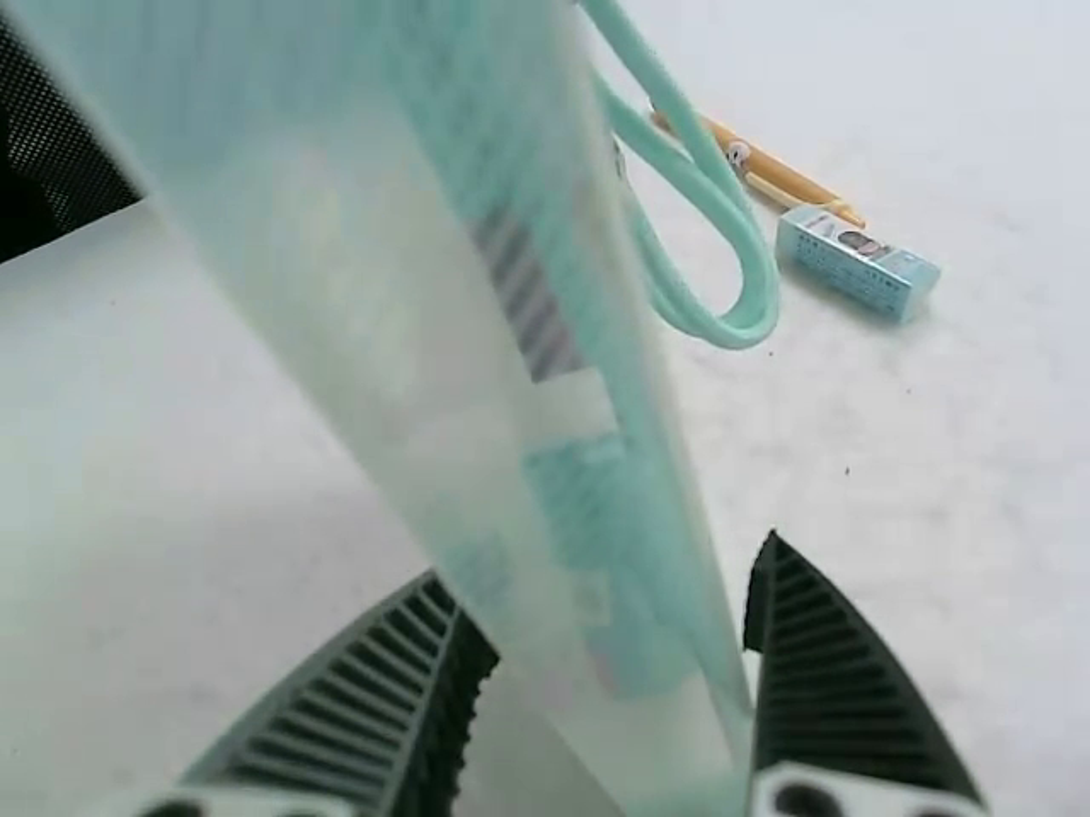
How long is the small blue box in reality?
Approx. 5.3 cm.
